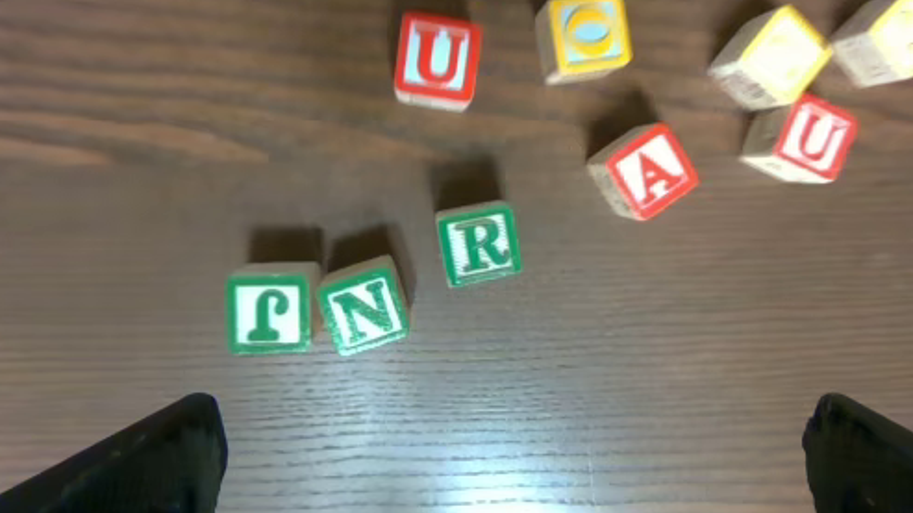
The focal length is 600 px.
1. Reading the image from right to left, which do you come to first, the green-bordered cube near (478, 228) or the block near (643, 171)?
The block
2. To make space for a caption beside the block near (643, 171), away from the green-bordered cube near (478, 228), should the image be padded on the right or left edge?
Right
